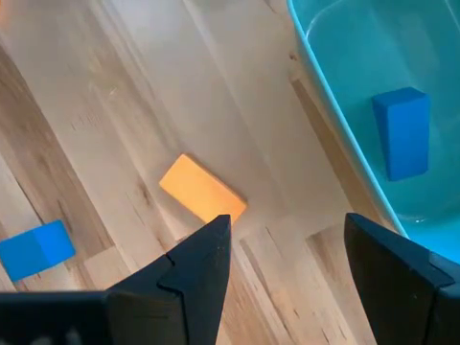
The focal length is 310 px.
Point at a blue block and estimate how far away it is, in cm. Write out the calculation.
Location: (36, 248)
Endpoints: (28, 231), (43, 270)
Apparent size = √((43 − 28)² + (270 − 231)²) = 42 px
Physical size ≈ 2.9 cm
Depth = focal length × physical size / apparent size = 310 × 2.9 / 42 = 21.4 cm
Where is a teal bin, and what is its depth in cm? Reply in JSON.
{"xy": [457, 77], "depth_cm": 23.3}
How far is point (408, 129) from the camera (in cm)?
21.8
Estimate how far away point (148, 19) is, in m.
0.23
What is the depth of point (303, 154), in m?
0.24
